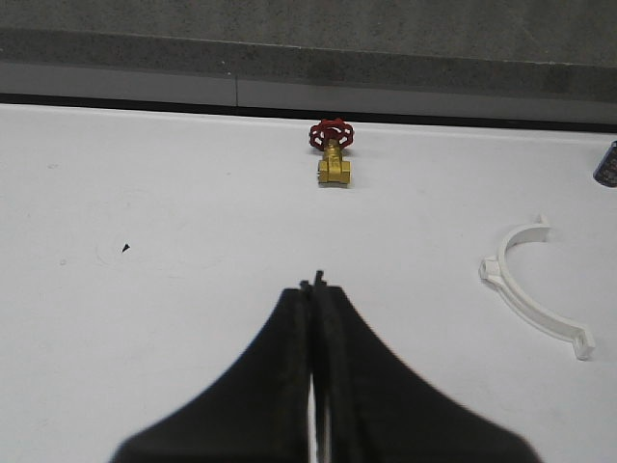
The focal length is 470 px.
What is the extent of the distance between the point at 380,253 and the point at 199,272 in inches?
6.66

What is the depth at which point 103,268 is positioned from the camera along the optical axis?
41.2cm

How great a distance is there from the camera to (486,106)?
0.61m

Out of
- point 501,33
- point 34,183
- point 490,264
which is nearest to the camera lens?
point 490,264

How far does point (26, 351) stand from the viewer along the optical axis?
1.153 ft

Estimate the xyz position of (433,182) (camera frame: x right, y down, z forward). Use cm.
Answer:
(14.0, -3.1, 53.6)

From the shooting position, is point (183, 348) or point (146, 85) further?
point (146, 85)

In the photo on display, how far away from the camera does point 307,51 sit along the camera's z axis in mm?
547

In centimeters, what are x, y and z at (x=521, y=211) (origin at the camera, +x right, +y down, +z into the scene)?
(22.8, 0.2, 51.1)

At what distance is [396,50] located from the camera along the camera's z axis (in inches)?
21.85

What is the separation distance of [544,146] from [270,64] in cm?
36.0

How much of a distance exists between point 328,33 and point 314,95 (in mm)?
78

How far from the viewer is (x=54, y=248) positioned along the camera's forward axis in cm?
42.5

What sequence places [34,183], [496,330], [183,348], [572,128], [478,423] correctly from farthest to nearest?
[572,128] → [34,183] → [496,330] → [183,348] → [478,423]

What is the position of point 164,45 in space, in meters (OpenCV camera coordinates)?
(-0.164, -0.185, 0.538)

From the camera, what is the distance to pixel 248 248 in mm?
443

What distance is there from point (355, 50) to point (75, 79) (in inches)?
13.16

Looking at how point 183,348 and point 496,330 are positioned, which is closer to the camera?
point 183,348

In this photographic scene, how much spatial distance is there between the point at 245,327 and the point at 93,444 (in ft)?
0.42

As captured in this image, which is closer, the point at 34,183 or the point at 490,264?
the point at 490,264

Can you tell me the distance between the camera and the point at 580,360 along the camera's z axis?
0.38 m

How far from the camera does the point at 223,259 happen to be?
43.1 cm

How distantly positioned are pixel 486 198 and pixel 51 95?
0.53 meters
